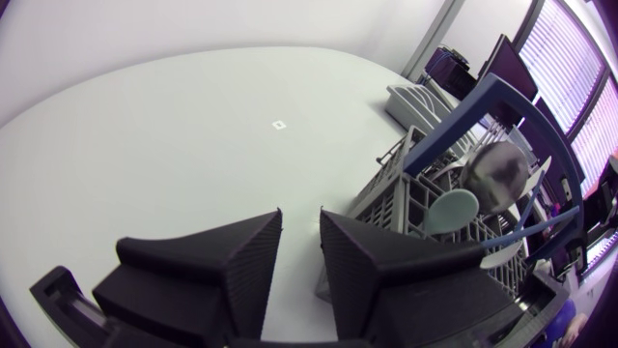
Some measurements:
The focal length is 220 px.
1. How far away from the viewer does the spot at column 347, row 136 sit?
~13.9 in
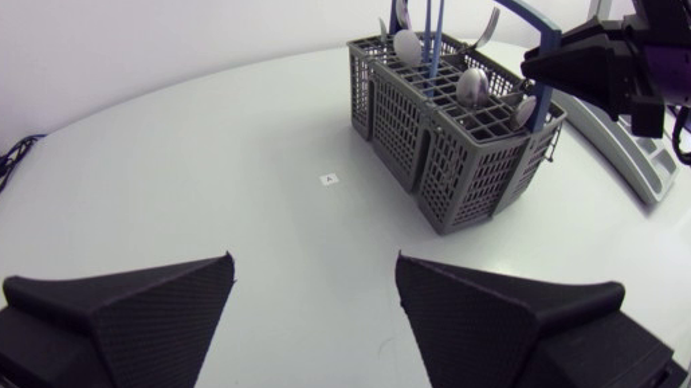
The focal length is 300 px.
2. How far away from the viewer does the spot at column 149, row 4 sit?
~15.4 in
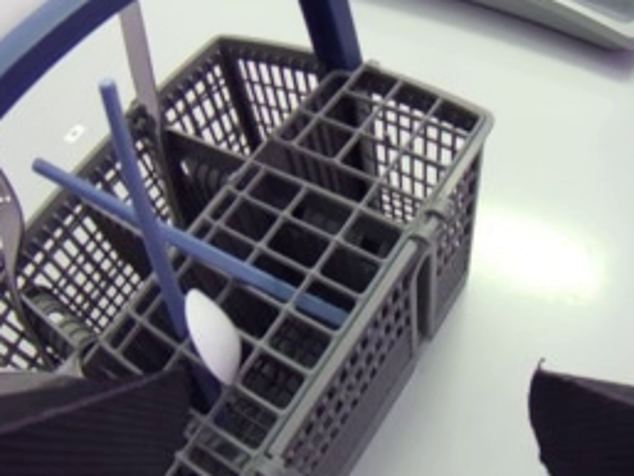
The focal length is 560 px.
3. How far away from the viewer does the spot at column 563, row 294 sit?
~11.2 in
